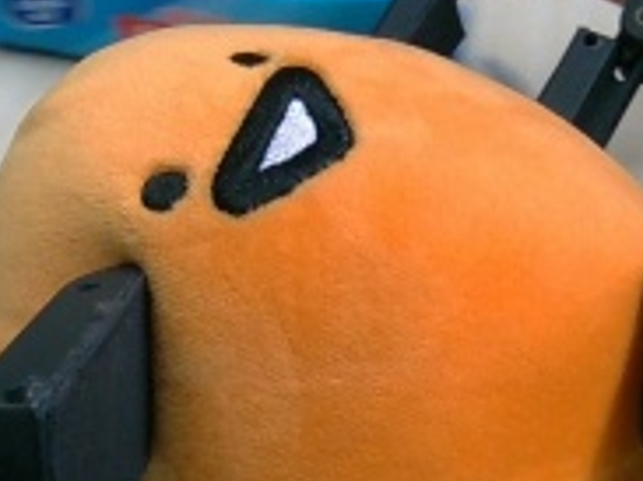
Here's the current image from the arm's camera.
3D distance between pixel [444, 465] and pixel [100, 289]	1.6 in
pixel [100, 289] camera range	3.3 in
Distance (pixel [419, 398], pixel [57, 198])	2.0 in
pixel [57, 198] camera range	3.8 in
estimated depth of pixel [419, 398]	3.2 in
pixel [138, 461] depth estimate	3.3 in
pixel [251, 461] distance from viewpoint	3.2 in
